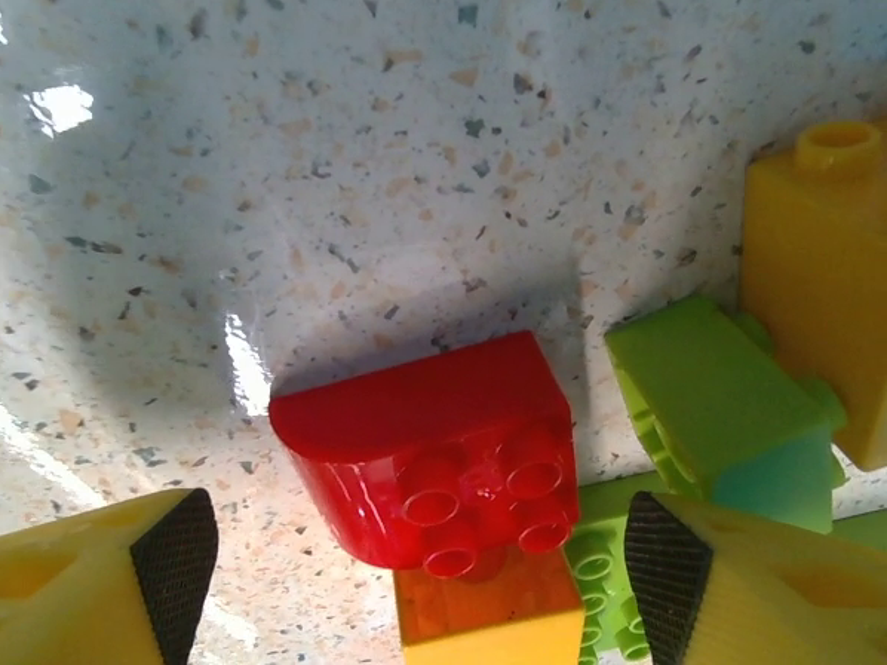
> A horizontal scan of the image sees the green lego seen at x=733, y=434 before the red lego seen at x=433, y=460. At which edge, right or left, does the scan finish?
Left.
> Which way does the red lego seen at x=433, y=460 slide in the picture if it's pulled away from the green lego seen at x=733, y=434, left or right?
Left.
> If this photo were turned upside down, which would then appear lower in it: the red lego seen at x=433, y=460 or the yellow lego seen at x=519, y=616?
The red lego.
